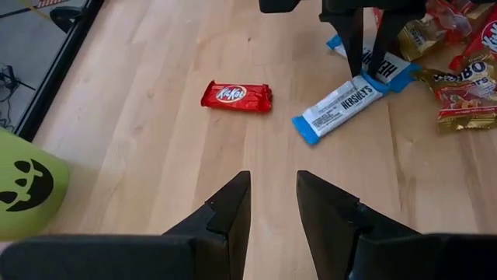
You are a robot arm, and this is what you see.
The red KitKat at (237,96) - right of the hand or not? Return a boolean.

False

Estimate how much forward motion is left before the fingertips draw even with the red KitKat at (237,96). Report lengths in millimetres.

184

